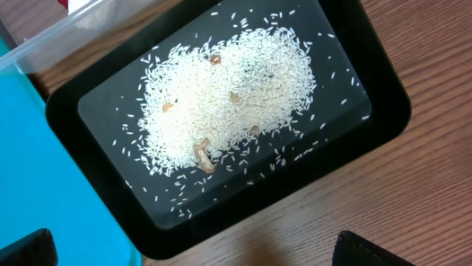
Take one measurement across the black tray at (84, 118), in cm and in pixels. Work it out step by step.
Real span ≈ 27.8 cm
Edge pixels: (86, 176), (369, 23)
Apparent span = √((369 − 86)² + (176 − 23)²) = 322 px
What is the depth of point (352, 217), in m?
0.304
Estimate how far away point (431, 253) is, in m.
0.308
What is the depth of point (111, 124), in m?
0.297
